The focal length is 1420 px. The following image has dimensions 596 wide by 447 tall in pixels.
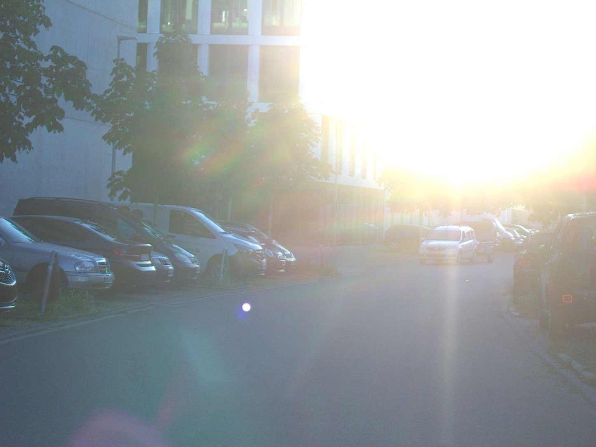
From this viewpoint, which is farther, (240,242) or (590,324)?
(240,242)

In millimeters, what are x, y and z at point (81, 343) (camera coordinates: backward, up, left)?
(-16463, -1381, 2502)

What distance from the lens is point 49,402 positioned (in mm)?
11098

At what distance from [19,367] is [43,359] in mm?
656

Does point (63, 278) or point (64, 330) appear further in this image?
point (63, 278)

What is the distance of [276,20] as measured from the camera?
238 feet

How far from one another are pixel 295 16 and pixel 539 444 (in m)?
64.5

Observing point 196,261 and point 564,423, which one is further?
point 196,261

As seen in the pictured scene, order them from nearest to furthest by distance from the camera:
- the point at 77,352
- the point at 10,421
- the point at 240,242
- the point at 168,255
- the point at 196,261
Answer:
the point at 10,421 < the point at 77,352 < the point at 168,255 < the point at 196,261 < the point at 240,242

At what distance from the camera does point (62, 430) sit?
9.69m

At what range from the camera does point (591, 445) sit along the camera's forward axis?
30.3 ft

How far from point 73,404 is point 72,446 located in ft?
6.26

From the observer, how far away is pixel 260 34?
72583 millimetres

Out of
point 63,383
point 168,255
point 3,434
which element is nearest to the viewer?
point 3,434

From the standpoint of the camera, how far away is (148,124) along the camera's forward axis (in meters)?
35.0

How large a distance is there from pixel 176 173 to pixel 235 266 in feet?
11.4

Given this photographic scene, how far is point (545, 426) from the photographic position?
392 inches

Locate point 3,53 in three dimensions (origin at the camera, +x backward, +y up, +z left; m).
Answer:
(-19.72, 2.35, 4.07)

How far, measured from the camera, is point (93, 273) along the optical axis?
2294 cm

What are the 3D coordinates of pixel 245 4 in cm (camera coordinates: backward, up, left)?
(-7335, 1127, 269)

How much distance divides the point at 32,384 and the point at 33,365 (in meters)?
1.64

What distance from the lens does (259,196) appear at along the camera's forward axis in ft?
153

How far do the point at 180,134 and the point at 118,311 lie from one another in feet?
33.7
